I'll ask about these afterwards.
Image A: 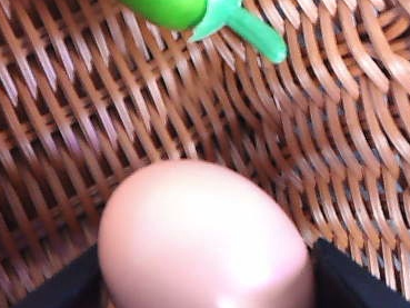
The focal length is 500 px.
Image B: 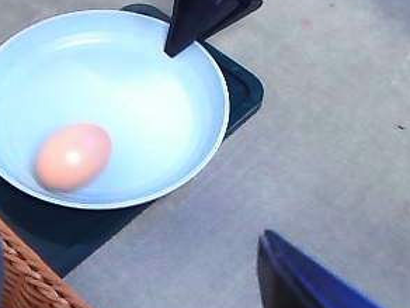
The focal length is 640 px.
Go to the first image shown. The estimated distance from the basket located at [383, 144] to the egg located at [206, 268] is 0.057 metres.
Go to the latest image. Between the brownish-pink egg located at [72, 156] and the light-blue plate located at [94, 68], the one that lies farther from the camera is the light-blue plate.
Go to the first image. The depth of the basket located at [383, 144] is 0.123 metres.
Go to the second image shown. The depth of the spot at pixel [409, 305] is 0.457 metres.
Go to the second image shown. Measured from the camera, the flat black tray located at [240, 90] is 0.551 metres away.
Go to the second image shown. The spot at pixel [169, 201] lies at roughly 0.484 metres from the camera.
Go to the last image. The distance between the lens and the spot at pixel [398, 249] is 0.482 metres.
